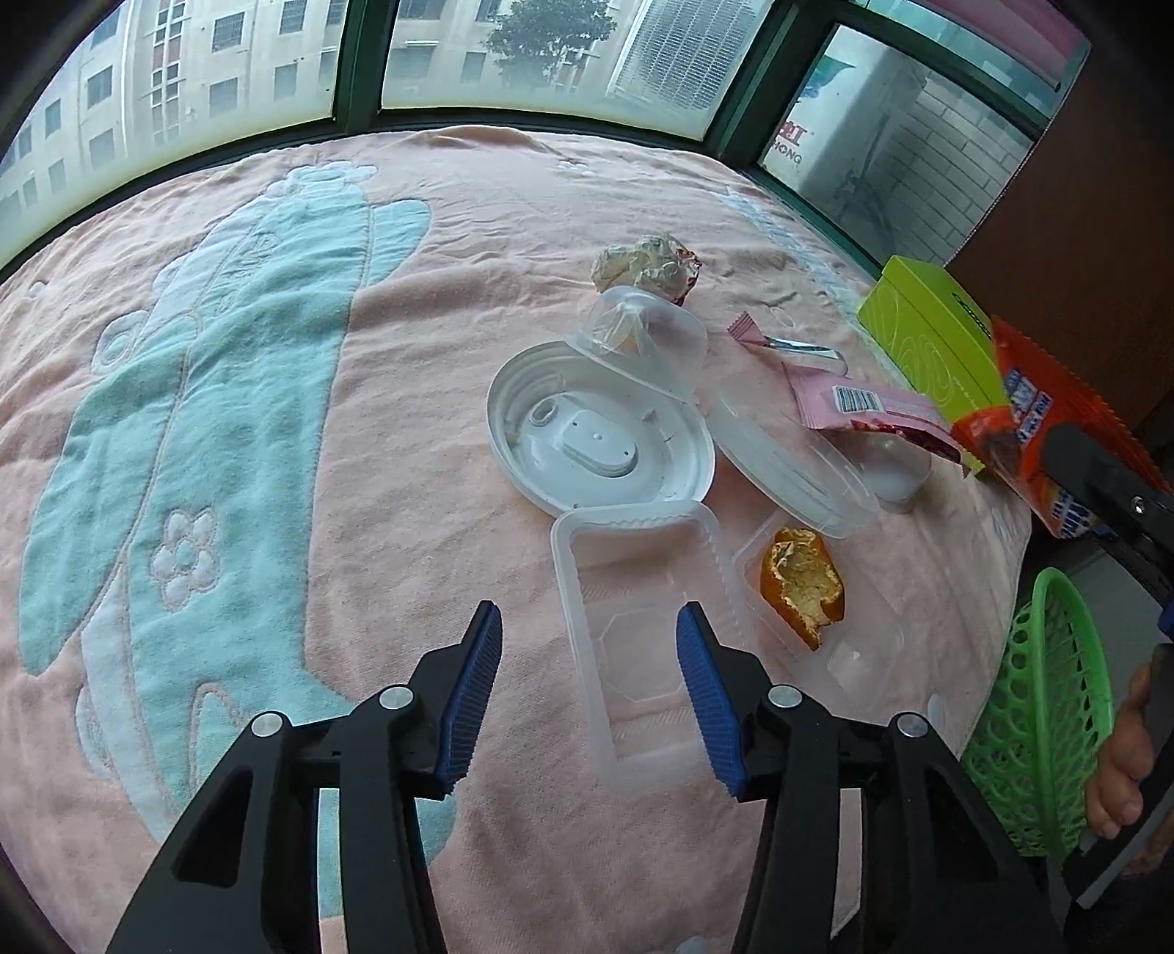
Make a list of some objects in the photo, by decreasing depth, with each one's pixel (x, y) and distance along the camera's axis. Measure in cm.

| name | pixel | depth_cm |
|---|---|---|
| yellow-green box | [932, 329] | 30.4 |
| white round plastic lid | [728, 403] | 23.4 |
| pink snack wrapper | [826, 401] | 23.4 |
| white round plastic lid | [569, 431] | 18.5 |
| clear round plastic lid | [655, 343] | 17.5 |
| clear rectangular plastic container | [853, 668] | 16.9 |
| clear rectangular plastic container | [625, 574] | 16.4 |

